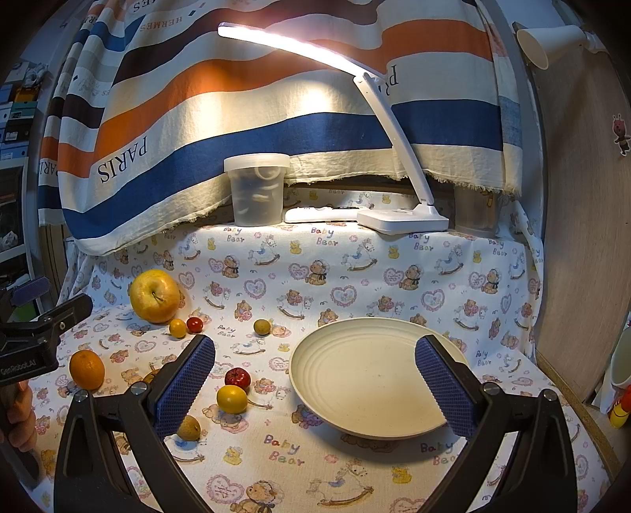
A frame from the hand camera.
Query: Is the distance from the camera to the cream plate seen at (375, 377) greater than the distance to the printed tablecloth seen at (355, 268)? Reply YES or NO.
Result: NO
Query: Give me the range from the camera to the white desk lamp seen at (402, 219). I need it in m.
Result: That's 0.297 m.
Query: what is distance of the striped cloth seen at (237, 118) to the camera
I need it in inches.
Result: Depth: 13.8 in.
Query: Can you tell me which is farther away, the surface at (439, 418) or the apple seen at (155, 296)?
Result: That would be the apple seen at (155, 296).
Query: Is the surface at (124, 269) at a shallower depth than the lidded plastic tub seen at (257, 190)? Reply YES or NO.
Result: NO
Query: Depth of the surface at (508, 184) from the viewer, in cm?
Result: Maybe 21.5 cm.
